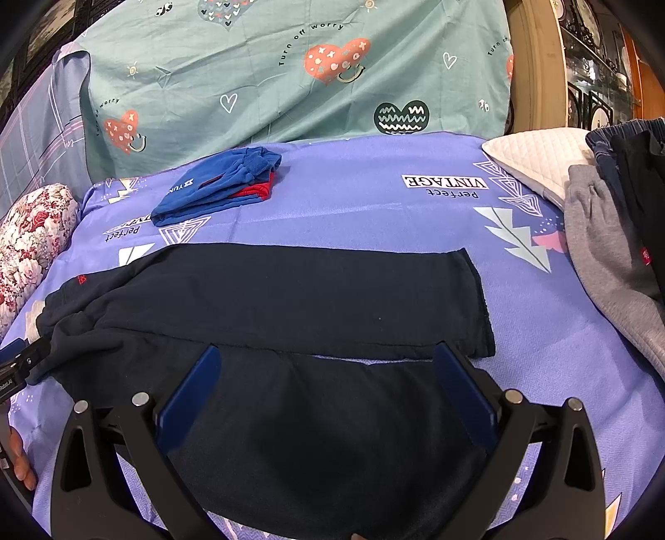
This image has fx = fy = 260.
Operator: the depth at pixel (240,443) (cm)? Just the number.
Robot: 13.5
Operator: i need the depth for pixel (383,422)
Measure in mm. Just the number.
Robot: 140
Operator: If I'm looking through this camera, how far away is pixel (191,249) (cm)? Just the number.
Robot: 31.8
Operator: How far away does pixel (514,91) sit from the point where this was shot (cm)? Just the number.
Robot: 55.4
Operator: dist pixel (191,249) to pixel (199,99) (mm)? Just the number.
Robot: 433
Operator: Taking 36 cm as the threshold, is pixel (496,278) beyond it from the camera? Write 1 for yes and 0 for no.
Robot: 0
